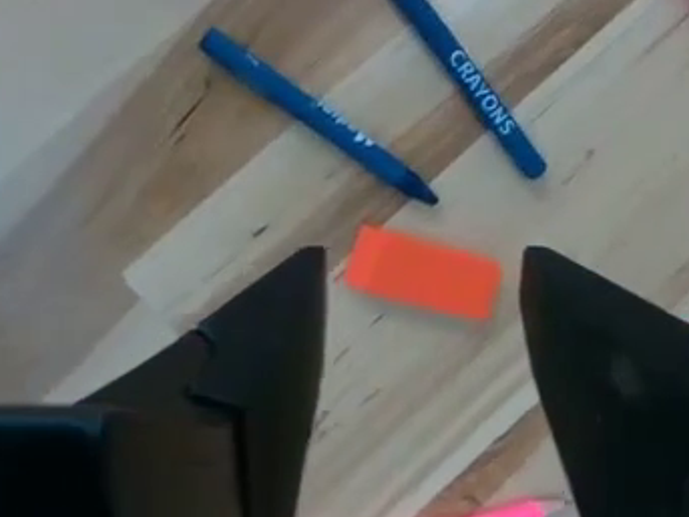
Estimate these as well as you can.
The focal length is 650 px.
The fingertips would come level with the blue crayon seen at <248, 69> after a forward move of 101 millimetres.
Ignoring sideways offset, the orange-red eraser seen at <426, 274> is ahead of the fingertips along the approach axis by 97 millimetres.
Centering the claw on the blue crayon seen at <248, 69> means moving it 50 millimetres to the left and 15 millimetres up.
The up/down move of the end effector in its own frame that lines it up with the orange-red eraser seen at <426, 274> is 53 millimetres down.
